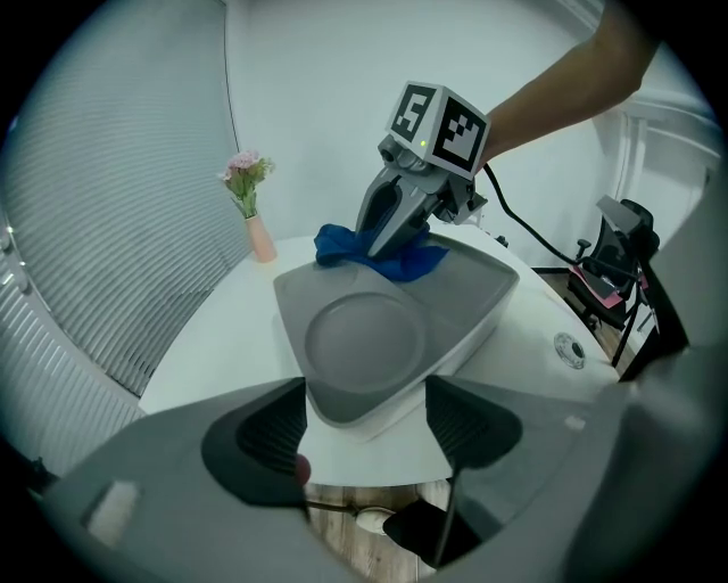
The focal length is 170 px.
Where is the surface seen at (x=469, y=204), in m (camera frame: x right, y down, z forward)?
(0.136, -0.115, 0.190)

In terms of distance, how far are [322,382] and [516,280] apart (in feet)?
0.722

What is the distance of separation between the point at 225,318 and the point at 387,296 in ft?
1.065

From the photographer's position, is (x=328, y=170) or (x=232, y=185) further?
(x=328, y=170)

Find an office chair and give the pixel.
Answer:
(620, 245)

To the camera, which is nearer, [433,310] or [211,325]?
[433,310]

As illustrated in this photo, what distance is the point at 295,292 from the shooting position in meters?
0.179

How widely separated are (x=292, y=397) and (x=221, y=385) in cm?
22.1

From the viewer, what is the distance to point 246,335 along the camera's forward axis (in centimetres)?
25.0

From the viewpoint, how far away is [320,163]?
29.55 inches

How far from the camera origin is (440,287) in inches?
6.57

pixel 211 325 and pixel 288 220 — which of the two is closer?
pixel 211 325

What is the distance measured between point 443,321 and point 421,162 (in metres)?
0.147

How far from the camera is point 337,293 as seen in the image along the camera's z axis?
0.170 m

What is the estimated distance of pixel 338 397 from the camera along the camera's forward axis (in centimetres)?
9.2

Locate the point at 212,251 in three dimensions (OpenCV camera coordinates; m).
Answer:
(-0.690, -0.188, 0.615)

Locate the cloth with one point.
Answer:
(381, 254)

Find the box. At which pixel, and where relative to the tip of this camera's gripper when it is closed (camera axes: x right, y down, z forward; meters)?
(375, 343), offset (0.000, -0.015, 0.015)

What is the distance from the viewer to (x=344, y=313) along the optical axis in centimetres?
15.2

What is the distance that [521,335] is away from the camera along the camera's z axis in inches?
7.79
